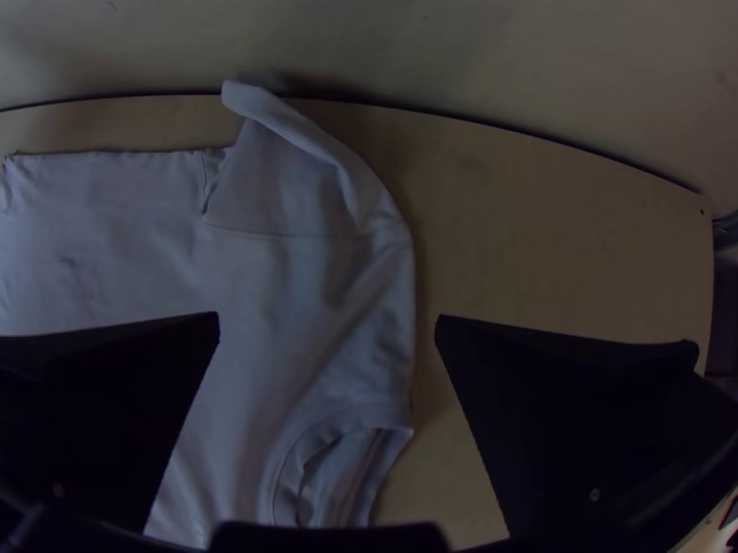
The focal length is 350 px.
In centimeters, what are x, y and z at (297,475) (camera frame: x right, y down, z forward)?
(-5.1, 16.0, 24.4)

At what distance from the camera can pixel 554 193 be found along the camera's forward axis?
25.9 cm

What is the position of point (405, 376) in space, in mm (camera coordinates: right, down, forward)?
(27, 73, 250)

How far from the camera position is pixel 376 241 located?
10.24 inches

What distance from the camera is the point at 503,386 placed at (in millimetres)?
76

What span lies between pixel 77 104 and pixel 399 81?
16.01 inches

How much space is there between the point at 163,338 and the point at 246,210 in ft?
0.670

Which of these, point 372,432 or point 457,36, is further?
point 372,432

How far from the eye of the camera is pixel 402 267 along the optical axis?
0.257m

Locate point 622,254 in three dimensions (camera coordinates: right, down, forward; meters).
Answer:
(0.225, -0.011, 0.251)

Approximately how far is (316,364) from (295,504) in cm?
12.6

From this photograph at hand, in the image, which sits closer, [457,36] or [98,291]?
[457,36]

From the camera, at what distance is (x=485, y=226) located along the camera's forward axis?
10.18 inches

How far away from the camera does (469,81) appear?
24.4 centimetres

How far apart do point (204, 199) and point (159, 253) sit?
0.208 ft

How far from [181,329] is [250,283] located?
0.608 feet

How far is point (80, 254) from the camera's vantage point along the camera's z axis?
0.878ft

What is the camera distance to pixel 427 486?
0.241m

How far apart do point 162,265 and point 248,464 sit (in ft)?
0.600

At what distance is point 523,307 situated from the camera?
25.1cm

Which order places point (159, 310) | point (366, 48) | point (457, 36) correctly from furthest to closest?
point (159, 310) → point (366, 48) → point (457, 36)

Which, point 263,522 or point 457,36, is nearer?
point 457,36

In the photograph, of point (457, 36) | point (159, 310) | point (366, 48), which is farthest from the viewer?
point (159, 310)
